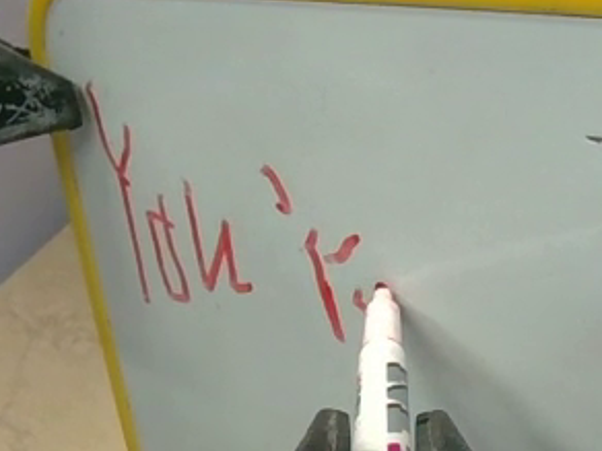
The point at (400, 429) vs the point at (384, 60): is the first one nearer the camera? True or false? -> True
Report the depth value at the point at (409, 217). Report lengths in inches. Digits only. -> 8
Give me the depth of the point at (244, 359). Report lengths in inches. Digits only. -> 10
farther from camera: the point at (258, 198) or the point at (502, 268)? -> point at (258, 198)
Estimate depth: the point at (332, 264). Report lengths in inches. Digits only. -> 9
If I drew a straight line from the point at (332, 264) to the point at (502, 268), how long would it be? Report lengths in inches. Digits only. -> 2
